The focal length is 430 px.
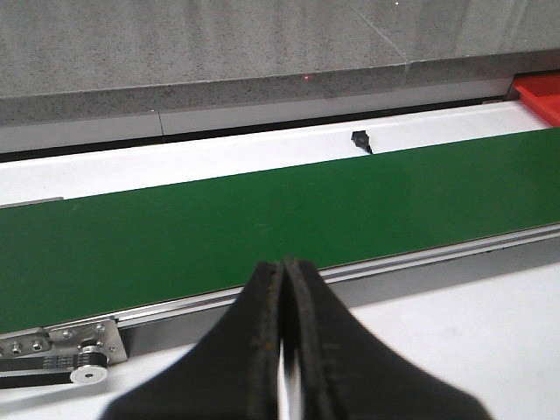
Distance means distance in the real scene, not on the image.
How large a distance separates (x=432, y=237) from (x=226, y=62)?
15.29 inches

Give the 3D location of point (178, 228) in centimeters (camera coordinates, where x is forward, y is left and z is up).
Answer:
(41.8, 9.9, -3.7)

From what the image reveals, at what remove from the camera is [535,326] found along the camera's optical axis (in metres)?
0.42

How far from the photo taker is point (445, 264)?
0.48 m

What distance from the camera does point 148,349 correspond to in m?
0.40

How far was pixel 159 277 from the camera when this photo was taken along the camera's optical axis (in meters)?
0.37

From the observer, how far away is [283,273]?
114mm

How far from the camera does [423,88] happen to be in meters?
0.70

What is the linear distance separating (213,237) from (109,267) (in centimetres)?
9.5

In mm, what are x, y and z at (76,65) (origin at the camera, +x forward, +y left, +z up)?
(609, 287, 176)

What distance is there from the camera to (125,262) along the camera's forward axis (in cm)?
38.6

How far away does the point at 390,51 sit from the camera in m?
0.67

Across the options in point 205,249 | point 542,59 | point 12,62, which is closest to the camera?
point 205,249

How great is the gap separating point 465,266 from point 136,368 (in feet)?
1.16

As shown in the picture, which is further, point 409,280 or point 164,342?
point 409,280

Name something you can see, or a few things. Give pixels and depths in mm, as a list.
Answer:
- grey stone ledge (202, 48): 663 mm
- green belt (263, 227): 421 mm
- white table (455, 325): 424 mm

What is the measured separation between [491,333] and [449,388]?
1.348ft

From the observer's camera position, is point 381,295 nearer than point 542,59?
Yes
